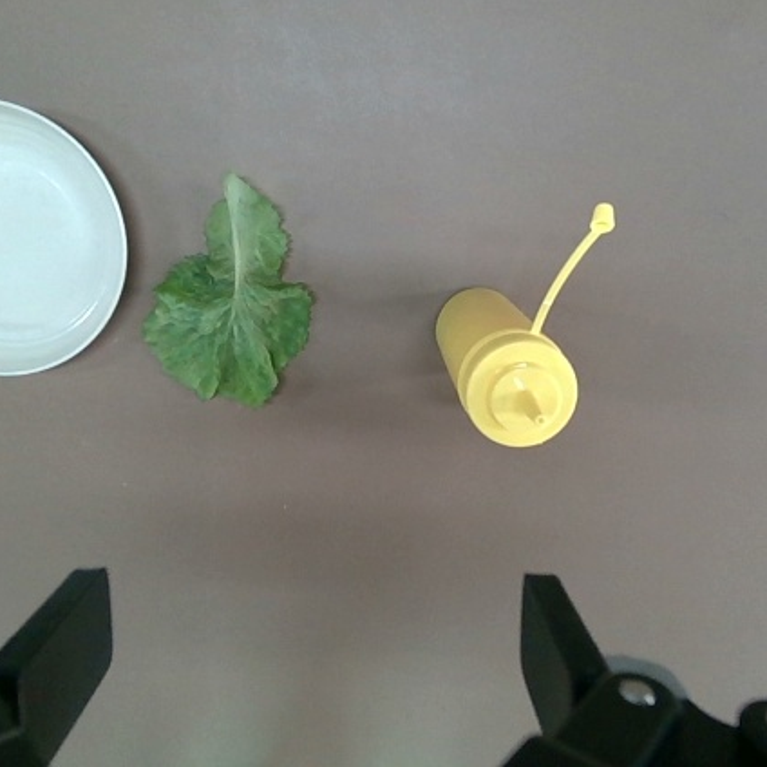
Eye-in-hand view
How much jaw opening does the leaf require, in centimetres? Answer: about 11.1 centimeters
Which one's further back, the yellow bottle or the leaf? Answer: the leaf
